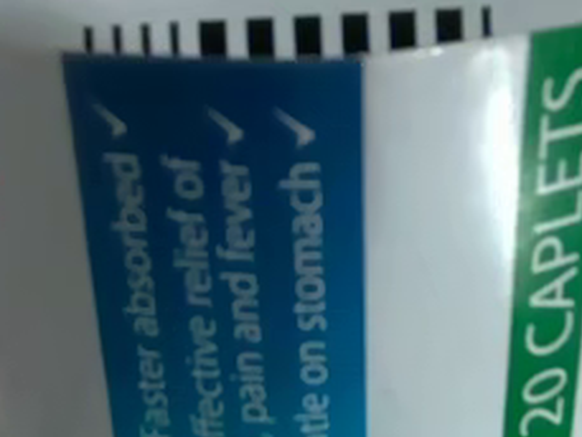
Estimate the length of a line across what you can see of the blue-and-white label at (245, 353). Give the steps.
True size ≈ 1.6 cm
Endpoints: (106, 356), (362, 351)
Size in the image = √((362 − 106)² + (356 − 351)²) = 256 px
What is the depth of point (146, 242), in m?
0.05
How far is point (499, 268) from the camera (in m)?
0.05
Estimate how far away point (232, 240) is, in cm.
4.8
